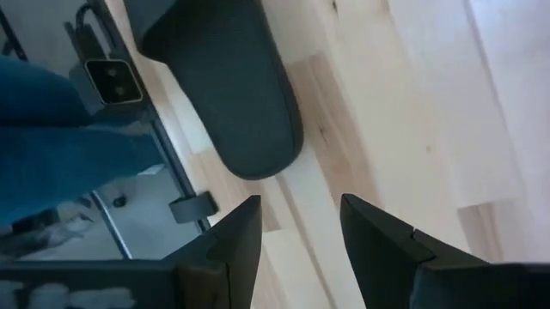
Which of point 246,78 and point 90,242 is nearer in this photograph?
point 246,78

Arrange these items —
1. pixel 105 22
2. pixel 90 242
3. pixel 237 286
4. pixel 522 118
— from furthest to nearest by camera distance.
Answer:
1. pixel 90 242
2. pixel 105 22
3. pixel 522 118
4. pixel 237 286

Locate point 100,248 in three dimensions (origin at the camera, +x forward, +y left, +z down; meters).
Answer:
(1.604, 1.023, 0.539)

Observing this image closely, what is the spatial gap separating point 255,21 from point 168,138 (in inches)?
6.17

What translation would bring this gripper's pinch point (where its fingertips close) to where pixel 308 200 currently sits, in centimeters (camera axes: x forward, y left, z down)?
(15.0, -1.9, 2.3)

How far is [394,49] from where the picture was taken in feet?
0.656

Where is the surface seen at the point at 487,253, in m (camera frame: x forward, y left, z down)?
(0.218, -0.167, 0.077)

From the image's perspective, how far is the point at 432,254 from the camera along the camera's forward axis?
6.1 centimetres

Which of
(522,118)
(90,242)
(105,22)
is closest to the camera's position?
(522,118)

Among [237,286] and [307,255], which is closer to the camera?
[237,286]

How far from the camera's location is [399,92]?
207mm

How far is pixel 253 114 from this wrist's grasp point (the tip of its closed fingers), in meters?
0.122

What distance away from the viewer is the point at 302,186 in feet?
0.845

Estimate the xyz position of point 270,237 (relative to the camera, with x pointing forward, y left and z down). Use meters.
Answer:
(0.287, 0.006, 0.084)

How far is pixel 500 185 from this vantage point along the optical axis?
0.201 m

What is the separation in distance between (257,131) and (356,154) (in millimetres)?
84

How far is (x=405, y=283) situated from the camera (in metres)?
0.063

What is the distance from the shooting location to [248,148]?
22.6cm

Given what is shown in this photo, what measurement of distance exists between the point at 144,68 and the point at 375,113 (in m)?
0.225

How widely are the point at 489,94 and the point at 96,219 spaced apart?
5.935 feet

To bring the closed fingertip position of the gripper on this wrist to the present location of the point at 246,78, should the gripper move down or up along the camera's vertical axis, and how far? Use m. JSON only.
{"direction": "up", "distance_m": 0.077}

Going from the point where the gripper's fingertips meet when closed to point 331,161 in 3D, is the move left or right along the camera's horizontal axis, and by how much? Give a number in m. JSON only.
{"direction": "right", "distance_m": 0.037}

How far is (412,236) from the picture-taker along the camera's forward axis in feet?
0.230

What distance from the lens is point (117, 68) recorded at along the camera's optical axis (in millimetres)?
261

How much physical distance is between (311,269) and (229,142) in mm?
154

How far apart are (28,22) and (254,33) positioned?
2070 mm

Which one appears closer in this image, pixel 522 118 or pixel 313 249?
pixel 522 118
